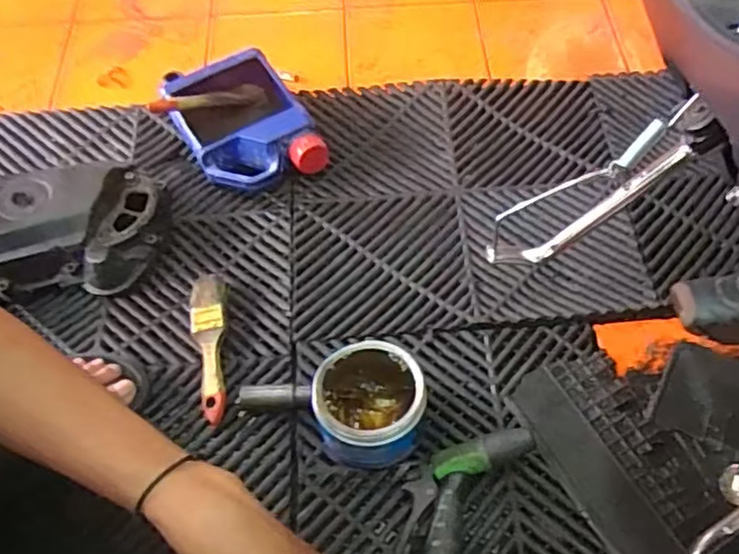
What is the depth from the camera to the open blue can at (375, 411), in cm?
61.7
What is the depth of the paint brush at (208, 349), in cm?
68.2
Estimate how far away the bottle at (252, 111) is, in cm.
81.0
